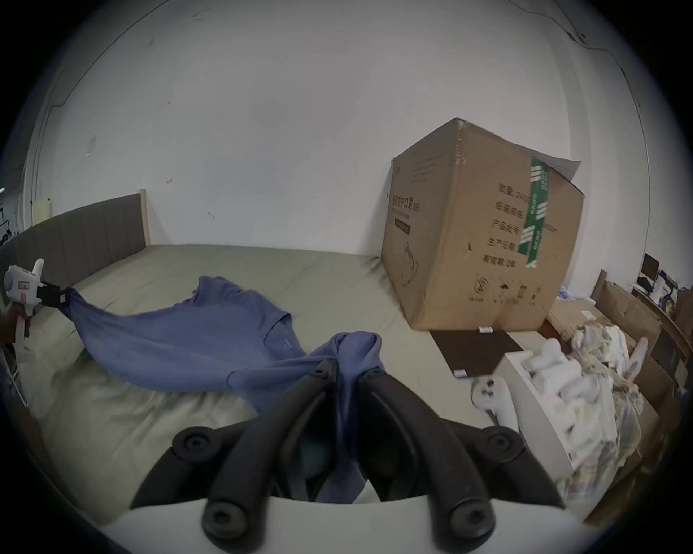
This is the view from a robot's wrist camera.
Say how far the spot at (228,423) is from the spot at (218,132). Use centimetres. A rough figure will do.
About 119 centimetres
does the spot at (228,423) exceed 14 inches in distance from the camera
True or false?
False
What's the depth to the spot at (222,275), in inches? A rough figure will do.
About 25 inches
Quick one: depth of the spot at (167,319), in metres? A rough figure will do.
About 0.34 metres
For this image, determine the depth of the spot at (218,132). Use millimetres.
About 743 millimetres
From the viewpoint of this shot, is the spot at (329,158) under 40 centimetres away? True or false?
False
